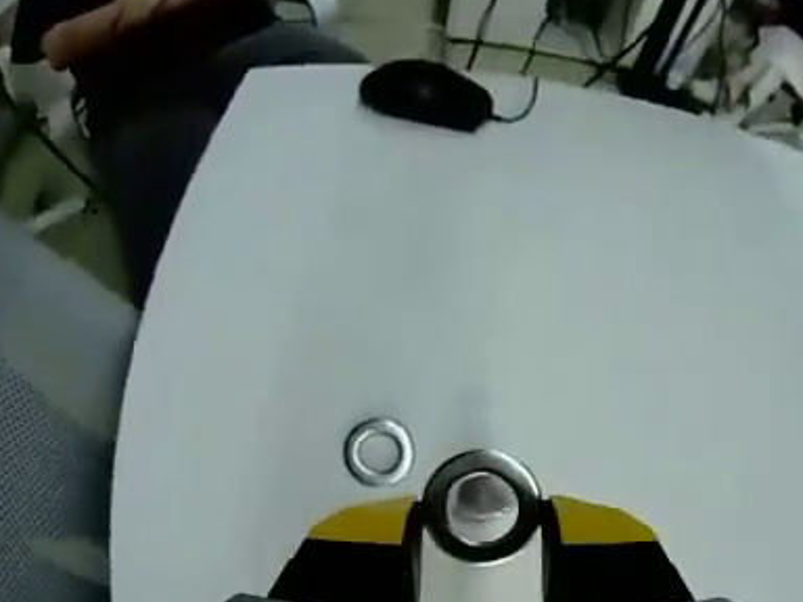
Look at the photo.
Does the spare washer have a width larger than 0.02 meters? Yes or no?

yes

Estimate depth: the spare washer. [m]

0.221 meters

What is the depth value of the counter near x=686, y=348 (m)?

0.277 meters

